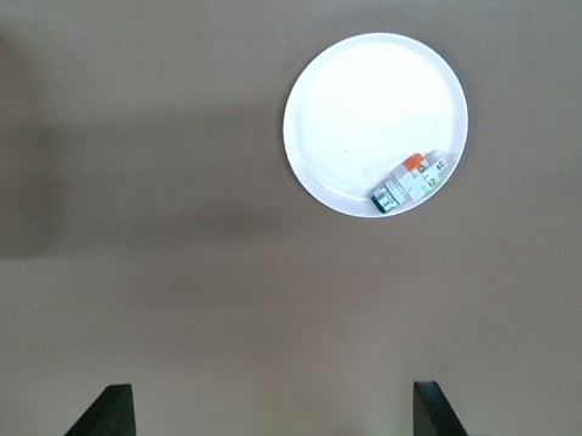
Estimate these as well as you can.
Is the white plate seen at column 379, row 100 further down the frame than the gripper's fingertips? no
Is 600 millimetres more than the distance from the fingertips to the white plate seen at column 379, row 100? yes
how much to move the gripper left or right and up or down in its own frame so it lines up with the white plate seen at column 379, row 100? 89 millimetres right / 141 millimetres up
